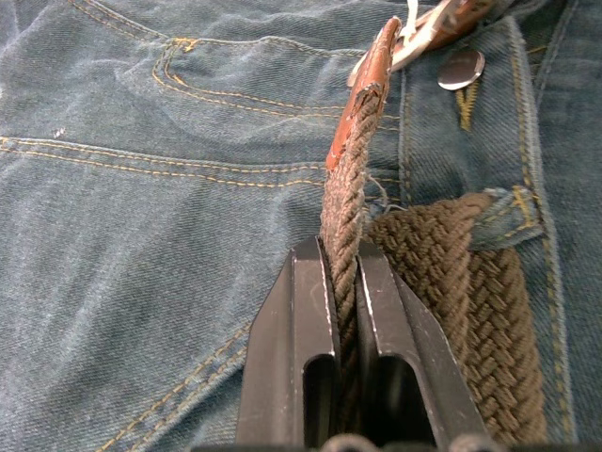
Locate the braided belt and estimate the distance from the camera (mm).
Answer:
(343, 203), 79 mm

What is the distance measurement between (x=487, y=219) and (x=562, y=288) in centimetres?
2.6

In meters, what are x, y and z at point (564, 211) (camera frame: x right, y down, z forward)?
(0.074, -0.002, 0.100)

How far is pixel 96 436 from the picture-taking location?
0.10 meters

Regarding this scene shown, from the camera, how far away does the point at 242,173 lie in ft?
0.43

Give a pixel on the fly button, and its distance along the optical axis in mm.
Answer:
[461, 69], 129 mm

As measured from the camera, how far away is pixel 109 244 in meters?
0.13

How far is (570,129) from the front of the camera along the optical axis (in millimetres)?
112

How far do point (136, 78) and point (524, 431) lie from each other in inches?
7.59

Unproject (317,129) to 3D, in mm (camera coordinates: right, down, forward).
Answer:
(7, -32, 130)

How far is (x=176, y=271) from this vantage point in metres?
0.11

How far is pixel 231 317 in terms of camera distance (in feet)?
0.33

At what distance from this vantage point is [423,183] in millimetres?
113

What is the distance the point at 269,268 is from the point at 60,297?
2.78 inches

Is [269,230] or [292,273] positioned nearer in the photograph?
[292,273]

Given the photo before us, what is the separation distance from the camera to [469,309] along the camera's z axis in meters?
0.08

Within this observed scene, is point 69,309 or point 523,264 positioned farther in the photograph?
point 69,309

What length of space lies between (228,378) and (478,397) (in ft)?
0.19
